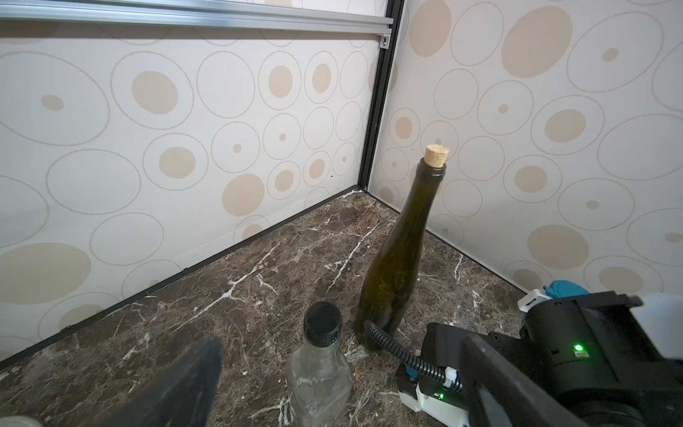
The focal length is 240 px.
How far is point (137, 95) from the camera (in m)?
0.354
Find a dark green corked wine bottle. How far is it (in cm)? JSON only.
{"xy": [392, 272], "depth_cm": 31.9}
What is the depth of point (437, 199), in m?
0.709
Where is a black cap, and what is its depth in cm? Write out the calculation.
Pixel: (323, 316)
Edge pixels: (303, 324), (341, 324)
Apparent span = 341 - 303 = 38 px
True span ~ 2.7 cm
Depth = focal length * true span / apparent span = 240 * 2.7 / 38 = 17.1 cm
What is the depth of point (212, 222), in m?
0.542
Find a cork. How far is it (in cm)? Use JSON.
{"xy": [437, 152], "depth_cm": 23.7}
